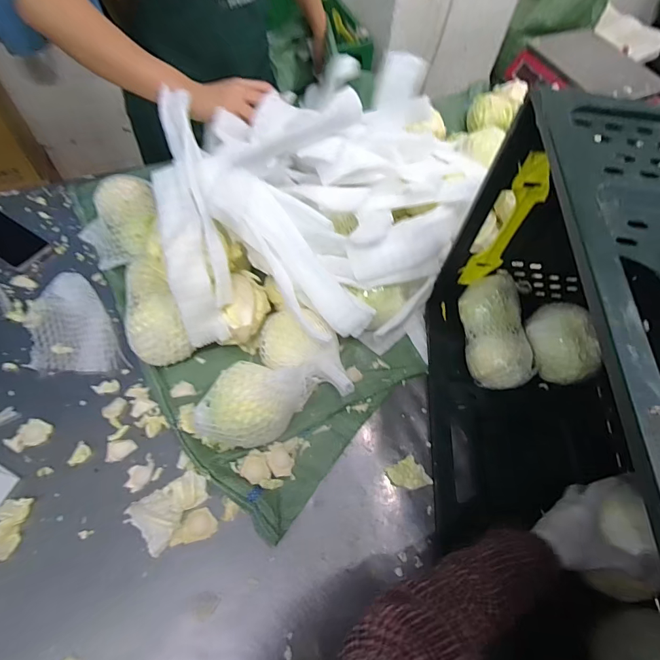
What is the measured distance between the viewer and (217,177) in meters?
0.567

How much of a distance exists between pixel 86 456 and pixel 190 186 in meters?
0.400

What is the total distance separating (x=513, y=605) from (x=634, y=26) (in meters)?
2.286

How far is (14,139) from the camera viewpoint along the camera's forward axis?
1.247 meters

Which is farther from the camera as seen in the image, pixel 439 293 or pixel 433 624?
pixel 439 293

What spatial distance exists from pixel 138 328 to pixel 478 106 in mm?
881

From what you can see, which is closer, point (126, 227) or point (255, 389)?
point (255, 389)

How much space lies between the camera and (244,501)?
0.539 metres

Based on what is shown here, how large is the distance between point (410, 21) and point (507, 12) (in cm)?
37.1

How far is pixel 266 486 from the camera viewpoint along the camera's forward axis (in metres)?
0.563

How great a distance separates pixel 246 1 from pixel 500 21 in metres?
1.003

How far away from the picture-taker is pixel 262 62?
901mm

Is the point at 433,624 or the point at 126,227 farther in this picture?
the point at 126,227

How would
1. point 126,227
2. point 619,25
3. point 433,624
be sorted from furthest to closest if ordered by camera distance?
point 619,25 → point 126,227 → point 433,624

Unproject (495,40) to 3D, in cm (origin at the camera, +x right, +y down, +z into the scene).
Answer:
(55.3, -95.9, 143.3)

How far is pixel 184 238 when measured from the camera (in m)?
0.560

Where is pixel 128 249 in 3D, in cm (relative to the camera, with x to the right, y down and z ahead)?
(-35.3, -13.7, 71.7)

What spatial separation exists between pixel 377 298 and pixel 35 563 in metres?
0.574

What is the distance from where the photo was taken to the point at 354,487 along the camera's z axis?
582 mm

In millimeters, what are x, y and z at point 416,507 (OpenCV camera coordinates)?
(124, 258, 577)

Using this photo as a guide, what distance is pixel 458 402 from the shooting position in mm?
662

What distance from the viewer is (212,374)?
660 millimetres

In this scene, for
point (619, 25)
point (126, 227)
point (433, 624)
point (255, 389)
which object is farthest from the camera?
point (619, 25)
